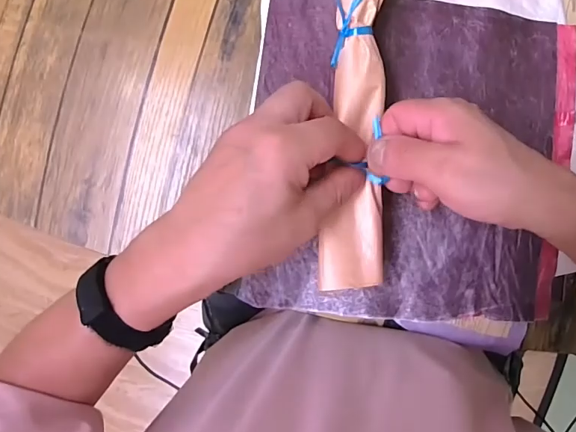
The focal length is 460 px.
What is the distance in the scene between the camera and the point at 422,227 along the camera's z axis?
363 mm

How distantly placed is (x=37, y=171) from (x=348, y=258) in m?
0.300

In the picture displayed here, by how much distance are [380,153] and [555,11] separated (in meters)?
0.232

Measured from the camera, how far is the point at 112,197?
0.392 metres

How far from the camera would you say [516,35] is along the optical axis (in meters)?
0.343

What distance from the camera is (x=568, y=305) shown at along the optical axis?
0.365 m

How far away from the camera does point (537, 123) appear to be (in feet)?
1.142

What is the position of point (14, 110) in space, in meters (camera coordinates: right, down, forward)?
(-0.277, -0.094, 0.396)

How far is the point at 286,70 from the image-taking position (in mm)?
365

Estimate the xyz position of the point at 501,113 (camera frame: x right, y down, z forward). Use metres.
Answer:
(0.179, -0.083, 0.353)

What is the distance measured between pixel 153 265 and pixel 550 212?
225 mm

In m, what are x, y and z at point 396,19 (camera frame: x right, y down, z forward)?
(0.088, -0.160, 0.349)

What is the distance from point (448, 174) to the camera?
0.248m

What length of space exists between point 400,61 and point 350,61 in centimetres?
5.8

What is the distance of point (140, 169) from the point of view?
388 mm

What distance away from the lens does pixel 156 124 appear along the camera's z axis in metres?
0.385
